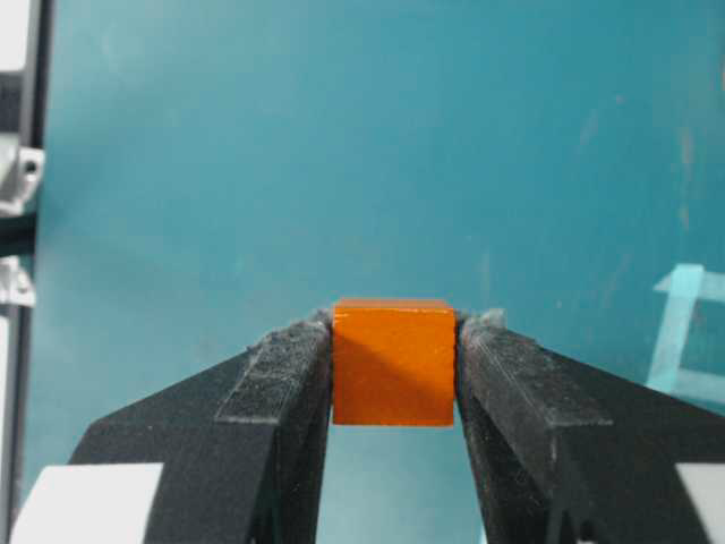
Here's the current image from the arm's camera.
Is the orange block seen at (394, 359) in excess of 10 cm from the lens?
Yes
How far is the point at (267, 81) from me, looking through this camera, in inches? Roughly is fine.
About 13 in.
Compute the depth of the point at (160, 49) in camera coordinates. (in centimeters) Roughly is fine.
It's 32 cm away.
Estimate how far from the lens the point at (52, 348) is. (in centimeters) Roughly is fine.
The depth is 36 cm.
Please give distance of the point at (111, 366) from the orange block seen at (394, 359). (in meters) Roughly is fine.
I get 0.26 m.
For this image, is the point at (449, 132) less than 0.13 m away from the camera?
No
